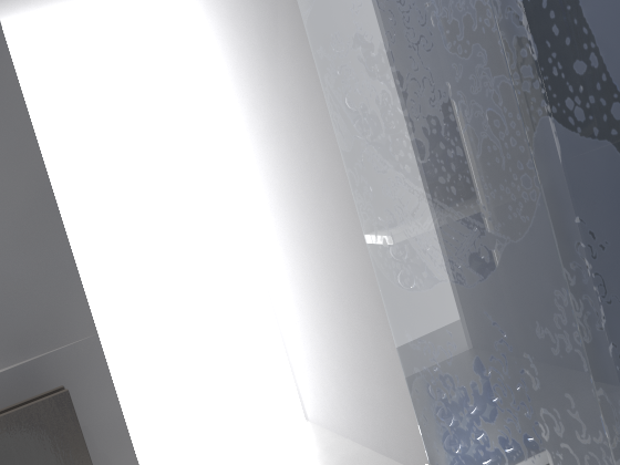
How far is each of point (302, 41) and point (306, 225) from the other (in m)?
0.78

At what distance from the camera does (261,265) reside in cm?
434

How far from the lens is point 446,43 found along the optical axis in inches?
99.9

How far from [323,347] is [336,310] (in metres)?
0.28

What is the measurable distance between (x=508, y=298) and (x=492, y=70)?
64cm

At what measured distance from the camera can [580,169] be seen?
220 centimetres

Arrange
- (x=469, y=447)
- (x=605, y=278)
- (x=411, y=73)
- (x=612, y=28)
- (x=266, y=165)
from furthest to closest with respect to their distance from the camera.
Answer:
(x=266, y=165), (x=469, y=447), (x=411, y=73), (x=605, y=278), (x=612, y=28)

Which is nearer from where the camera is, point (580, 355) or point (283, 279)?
point (580, 355)

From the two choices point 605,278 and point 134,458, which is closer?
point 605,278

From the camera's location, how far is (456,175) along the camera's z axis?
106 inches

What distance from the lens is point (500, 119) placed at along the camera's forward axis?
2.44m

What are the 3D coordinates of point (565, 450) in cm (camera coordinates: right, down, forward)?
(68, 58, 267)

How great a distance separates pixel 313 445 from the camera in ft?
13.5

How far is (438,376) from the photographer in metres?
3.17

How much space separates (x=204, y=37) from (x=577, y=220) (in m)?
2.24

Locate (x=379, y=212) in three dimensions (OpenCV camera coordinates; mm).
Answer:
(223, -67, 3165)

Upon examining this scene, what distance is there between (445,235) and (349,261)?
74cm

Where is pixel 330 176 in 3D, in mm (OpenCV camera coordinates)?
(72, -197, 3449)

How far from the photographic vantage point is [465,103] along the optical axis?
8.37 feet

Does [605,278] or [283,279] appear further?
[283,279]

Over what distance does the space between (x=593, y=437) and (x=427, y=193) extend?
2.65 feet

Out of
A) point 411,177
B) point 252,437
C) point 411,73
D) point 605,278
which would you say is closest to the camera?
point 605,278

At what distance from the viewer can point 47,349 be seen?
290 cm
